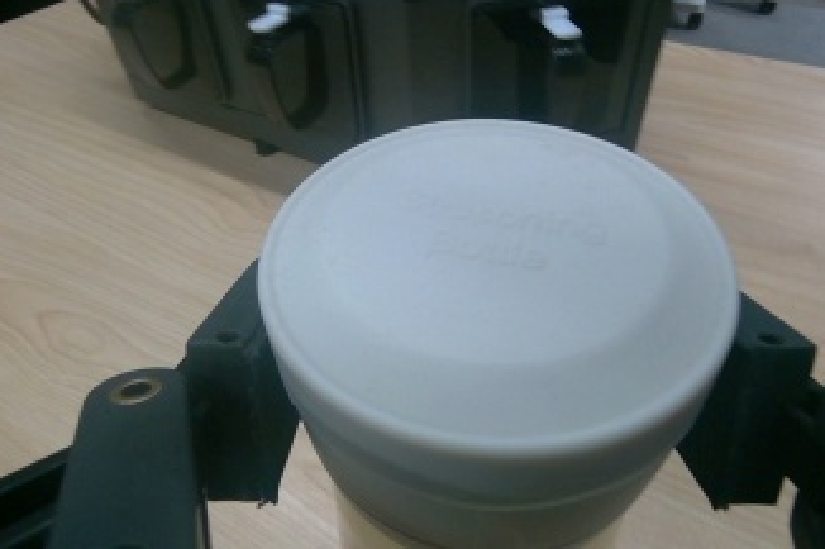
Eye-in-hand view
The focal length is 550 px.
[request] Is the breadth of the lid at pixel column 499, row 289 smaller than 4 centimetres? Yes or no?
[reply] No
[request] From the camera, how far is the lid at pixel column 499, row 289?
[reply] ~7.0 centimetres
